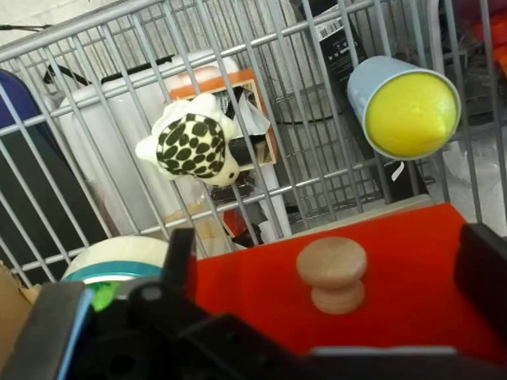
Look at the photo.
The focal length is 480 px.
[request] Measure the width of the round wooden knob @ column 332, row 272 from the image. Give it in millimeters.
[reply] 22 millimeters
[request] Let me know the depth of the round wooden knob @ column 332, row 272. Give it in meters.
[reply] 0.162 meters
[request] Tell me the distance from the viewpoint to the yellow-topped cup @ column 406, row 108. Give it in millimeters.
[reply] 236 millimeters
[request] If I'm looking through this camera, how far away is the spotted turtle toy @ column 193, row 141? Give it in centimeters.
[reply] 29.4 centimeters
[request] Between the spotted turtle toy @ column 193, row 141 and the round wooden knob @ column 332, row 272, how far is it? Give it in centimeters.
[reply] 15.6 centimeters
